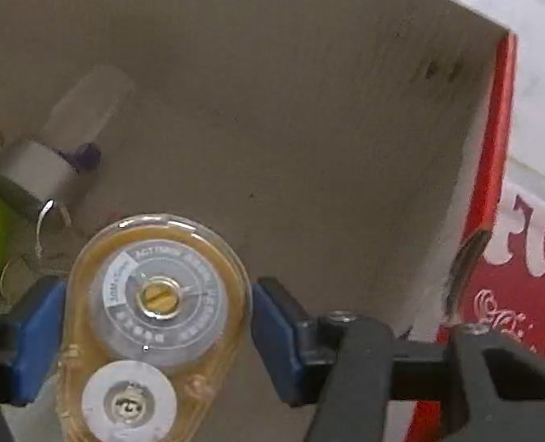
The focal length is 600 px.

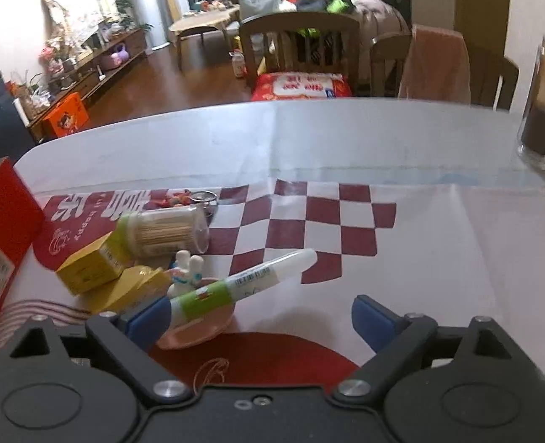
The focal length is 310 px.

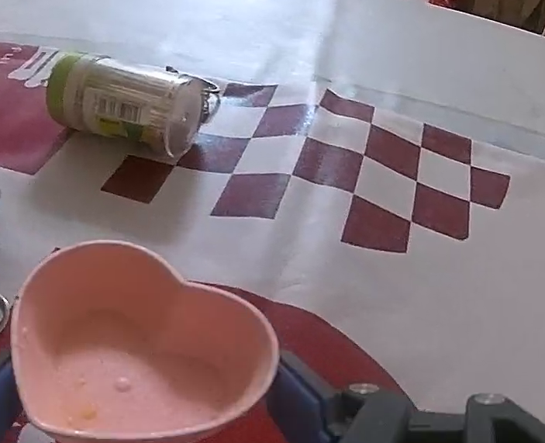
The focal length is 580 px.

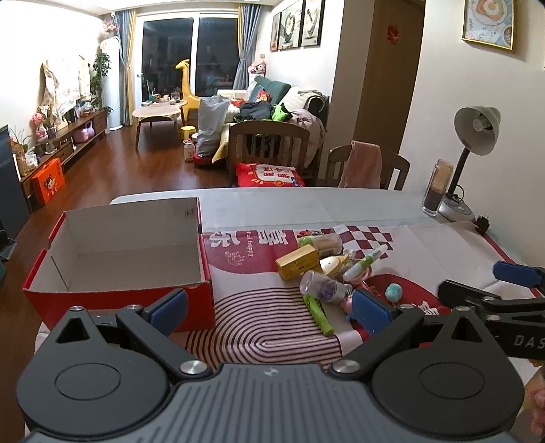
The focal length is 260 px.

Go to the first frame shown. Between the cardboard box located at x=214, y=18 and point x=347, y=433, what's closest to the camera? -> point x=347, y=433
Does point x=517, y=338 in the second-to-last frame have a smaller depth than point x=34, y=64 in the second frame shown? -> yes
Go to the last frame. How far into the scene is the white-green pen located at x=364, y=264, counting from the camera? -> 45.0 centimetres
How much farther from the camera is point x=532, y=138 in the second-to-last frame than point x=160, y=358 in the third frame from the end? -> 14.8 centimetres
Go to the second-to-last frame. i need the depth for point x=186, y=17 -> 43.9 centimetres
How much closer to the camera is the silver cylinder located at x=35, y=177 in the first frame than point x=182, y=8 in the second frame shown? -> 354.1 centimetres
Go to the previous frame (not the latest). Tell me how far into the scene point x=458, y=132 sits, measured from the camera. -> 35.4 centimetres
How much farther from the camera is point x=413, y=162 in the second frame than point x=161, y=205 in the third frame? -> 5.8 centimetres
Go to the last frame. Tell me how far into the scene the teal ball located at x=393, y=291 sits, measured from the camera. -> 41.3 centimetres
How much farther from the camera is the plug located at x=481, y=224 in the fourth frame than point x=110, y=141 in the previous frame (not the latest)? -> 34.4 centimetres
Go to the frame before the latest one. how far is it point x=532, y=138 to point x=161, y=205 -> 25.0 centimetres
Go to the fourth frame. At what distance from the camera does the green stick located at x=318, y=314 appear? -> 37.7 centimetres
